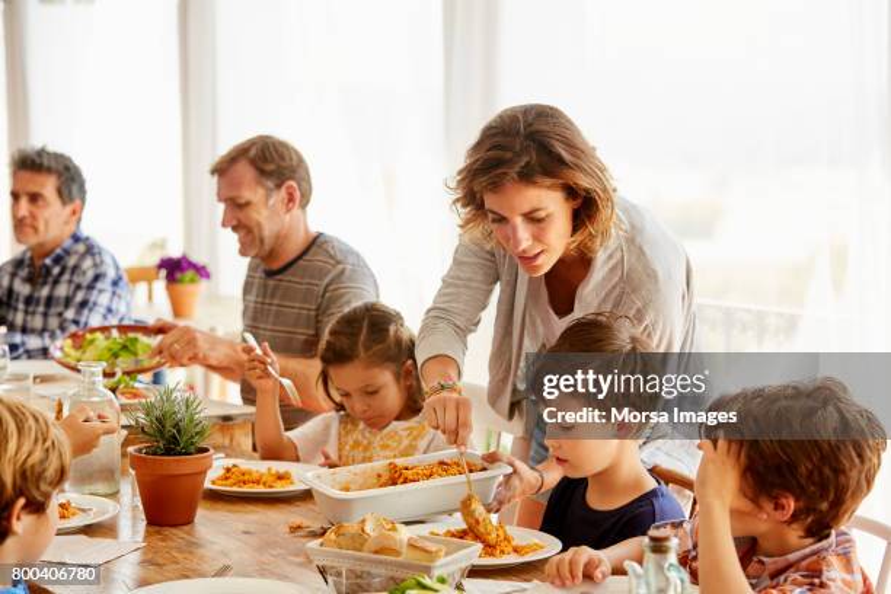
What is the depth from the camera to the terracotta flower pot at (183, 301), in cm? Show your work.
Edges: (183, 283), (183, 320)
Actual size parallel to the image plane ≈ 9.4 cm
Size in pixels = 320 - 283 = 37 px
Focal length ≈ 2170 px
Depth = focal length × actual size / size in pixels = 2170 × 9.4 / 37 = 551.3 cm
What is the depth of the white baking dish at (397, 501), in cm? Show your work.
Edges: (314, 501), (508, 472)
Actual size parallel to the image plane ≈ 25.5 cm
Size in pixels = √((508 - 314)² + (501 - 472)²) = 196 px
Depth = focal length × actual size / size in pixels = 2170 × 25.5 / 196 = 282.3 cm
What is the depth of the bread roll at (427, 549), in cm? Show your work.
Edges: (406, 546), (444, 554)
Actual size parallel to the image plane ≈ 4.4 cm
Size in pixels = √((444 - 406)² + (554 - 546)²) = 39 px
Depth = focal length × actual size / size in pixels = 2170 × 4.4 / 39 = 244.8 cm
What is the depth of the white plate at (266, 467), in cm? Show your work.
Edges: (205, 479), (308, 485)
Actual size parallel to the image plane ≈ 14.7 cm
Size in pixels = √((308 - 205)² + (485 - 479)²) = 103 px
Depth = focal length × actual size / size in pixels = 2170 × 14.7 / 103 = 309.7 cm
